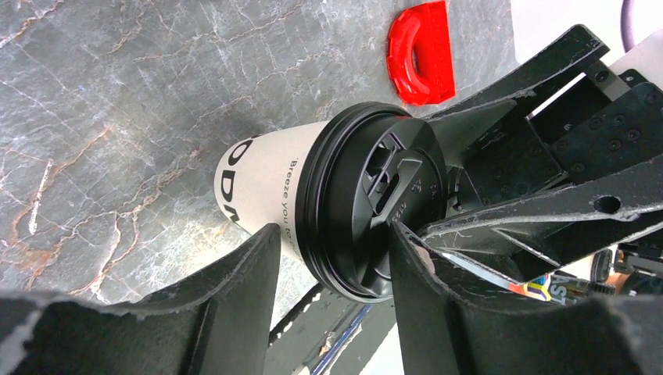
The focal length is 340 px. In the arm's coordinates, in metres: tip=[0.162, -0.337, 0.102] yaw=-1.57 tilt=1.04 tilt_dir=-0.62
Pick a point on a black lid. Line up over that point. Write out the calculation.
Black lid: at (374, 169)
Where the gripper would land: (332, 230)
Gap right in the image ≈ 0.004 m
Gap up in the image ≈ 0.027 m
Image right, in the arm's axes = (cos(yaw), sin(yaw)) = (cos(-1.57), sin(-1.57)) = (0.001, -1.000)
Image up, in the arm's axes = (-sin(yaw), cos(yaw)) = (1.000, 0.001)
Move = gap right × image right + gap up × image up = 0.004 × (0.001, -1.000) + 0.027 × (1.000, 0.001) = (0.027, -0.004) m
Target = tip + move = (0.162, -0.337) + (0.027, -0.004) = (0.189, -0.341) m
Distance to move = √(0.027² + (-0.004)²) = 0.027 m
Lined up before the move (within 0.02 m)? 0.027 ≥ 0.02, so no
